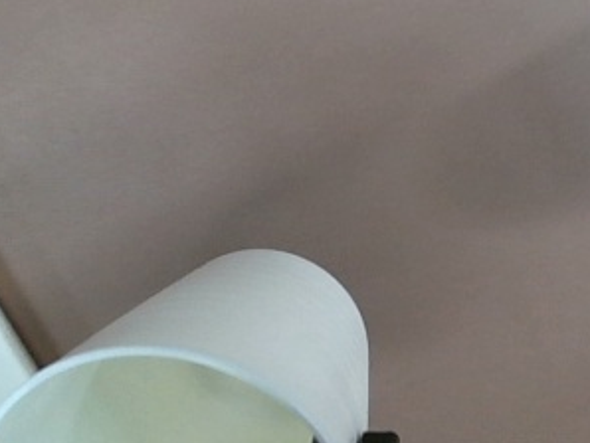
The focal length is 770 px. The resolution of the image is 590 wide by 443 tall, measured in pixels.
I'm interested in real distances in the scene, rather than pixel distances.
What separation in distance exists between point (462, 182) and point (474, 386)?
0.095 metres

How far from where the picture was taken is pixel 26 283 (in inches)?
14.24

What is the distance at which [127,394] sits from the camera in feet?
0.663

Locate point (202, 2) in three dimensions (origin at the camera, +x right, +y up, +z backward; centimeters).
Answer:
(-3.5, 8.6, -30.5)

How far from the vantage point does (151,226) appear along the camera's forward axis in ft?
1.118

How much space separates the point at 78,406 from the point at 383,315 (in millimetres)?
175

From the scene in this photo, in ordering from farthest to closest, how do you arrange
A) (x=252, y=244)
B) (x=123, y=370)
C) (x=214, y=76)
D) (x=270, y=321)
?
(x=252, y=244) → (x=214, y=76) → (x=123, y=370) → (x=270, y=321)

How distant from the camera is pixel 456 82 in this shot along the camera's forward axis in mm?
295

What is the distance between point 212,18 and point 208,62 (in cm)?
1.7

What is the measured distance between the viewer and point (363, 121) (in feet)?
1.010

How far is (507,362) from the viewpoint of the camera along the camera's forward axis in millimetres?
330

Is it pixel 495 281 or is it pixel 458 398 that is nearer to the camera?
pixel 495 281

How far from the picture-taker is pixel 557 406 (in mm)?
333

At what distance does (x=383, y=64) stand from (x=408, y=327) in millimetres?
115

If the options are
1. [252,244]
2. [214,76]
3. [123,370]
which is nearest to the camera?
[123,370]

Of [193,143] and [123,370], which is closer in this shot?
[123,370]

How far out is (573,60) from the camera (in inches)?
11.16

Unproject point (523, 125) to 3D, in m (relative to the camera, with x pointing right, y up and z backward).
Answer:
(0.091, 0.038, -0.295)

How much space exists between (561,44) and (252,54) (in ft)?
0.398

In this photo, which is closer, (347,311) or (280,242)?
(347,311)

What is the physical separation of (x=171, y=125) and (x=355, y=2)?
0.091 m

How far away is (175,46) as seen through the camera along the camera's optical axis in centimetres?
31.3

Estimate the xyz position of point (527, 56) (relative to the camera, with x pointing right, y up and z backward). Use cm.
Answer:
(9.0, 6.4, -28.6)
